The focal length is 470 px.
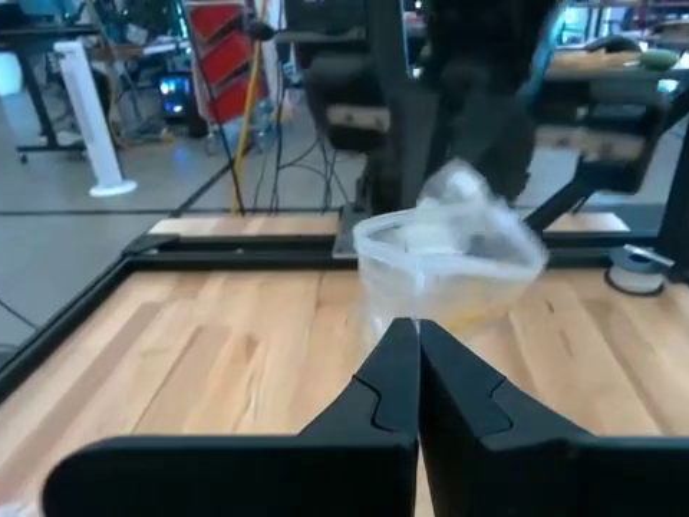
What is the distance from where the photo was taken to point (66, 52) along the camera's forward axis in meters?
2.842

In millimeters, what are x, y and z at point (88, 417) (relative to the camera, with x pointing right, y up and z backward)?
(-226, -141, -422)

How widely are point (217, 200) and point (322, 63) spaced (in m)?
2.839

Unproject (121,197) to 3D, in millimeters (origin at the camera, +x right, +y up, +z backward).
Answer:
(-1439, 395, -3103)

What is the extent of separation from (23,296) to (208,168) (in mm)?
1767

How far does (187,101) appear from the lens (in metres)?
4.061

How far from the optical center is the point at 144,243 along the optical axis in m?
0.692

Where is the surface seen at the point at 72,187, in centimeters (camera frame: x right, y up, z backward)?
(-187.6, 49.1, -333.0)

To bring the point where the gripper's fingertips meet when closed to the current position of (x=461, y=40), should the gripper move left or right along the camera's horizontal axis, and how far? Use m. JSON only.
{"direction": "right", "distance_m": 0.041}

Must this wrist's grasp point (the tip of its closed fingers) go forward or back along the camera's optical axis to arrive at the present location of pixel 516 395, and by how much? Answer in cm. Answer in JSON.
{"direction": "back", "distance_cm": 4.1}

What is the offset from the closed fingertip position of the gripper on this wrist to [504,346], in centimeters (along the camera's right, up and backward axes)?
(14.6, -7.0, -35.5)

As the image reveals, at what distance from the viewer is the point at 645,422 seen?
1.200ft

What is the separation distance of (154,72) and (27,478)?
4.377 metres

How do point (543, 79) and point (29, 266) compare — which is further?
point (29, 266)

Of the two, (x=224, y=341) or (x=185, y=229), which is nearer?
(x=224, y=341)

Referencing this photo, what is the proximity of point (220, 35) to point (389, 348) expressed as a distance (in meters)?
4.039

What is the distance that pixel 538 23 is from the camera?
8.36 inches

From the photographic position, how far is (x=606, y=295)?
531 mm

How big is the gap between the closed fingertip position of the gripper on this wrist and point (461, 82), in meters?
0.168

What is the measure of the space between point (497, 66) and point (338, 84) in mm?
87

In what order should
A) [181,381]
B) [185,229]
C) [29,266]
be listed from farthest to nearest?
[29,266] > [185,229] > [181,381]

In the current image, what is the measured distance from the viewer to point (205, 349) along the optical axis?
49.7 cm

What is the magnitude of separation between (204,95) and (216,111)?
184mm

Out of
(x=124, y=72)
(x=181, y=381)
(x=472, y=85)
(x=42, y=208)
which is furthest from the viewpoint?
(x=124, y=72)

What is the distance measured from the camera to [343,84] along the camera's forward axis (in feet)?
0.855

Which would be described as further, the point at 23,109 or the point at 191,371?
the point at 23,109

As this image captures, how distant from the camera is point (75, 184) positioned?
3391 mm
